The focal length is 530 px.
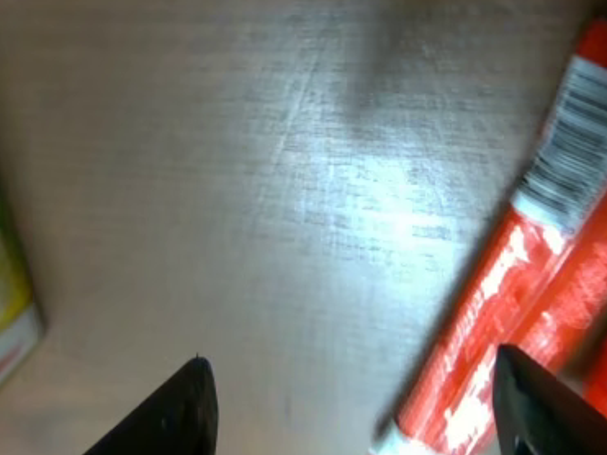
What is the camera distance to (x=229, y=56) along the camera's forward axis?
11.9 cm

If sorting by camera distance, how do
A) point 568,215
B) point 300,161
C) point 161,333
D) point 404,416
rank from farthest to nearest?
point 161,333 > point 404,416 > point 300,161 > point 568,215

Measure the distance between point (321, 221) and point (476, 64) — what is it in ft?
0.181

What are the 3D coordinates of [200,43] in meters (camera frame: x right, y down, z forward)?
(-0.023, -0.041, 0.119)

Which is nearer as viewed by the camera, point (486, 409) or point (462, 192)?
point (462, 192)

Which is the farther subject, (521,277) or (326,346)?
(326,346)

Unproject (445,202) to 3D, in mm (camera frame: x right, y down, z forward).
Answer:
(34, -6, 123)

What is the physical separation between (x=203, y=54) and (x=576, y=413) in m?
0.101

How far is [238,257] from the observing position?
15.4 centimetres

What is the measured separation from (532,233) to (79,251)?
0.134 metres

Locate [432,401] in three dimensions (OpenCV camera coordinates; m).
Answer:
(0.037, 0.049, 0.149)

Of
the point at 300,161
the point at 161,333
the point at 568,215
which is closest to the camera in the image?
the point at 568,215

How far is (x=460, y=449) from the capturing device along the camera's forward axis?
0.506 ft

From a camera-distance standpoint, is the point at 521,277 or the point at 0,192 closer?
the point at 521,277

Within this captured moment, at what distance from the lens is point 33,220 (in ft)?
0.557

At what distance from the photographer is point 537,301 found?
0.120m

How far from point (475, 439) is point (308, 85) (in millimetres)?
109

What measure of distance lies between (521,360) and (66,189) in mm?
131

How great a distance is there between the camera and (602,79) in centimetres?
9.4

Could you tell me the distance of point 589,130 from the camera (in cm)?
9.9

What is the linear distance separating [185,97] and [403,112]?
0.171 feet

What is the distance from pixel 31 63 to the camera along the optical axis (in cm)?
13.6

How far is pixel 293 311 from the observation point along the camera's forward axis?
160 millimetres
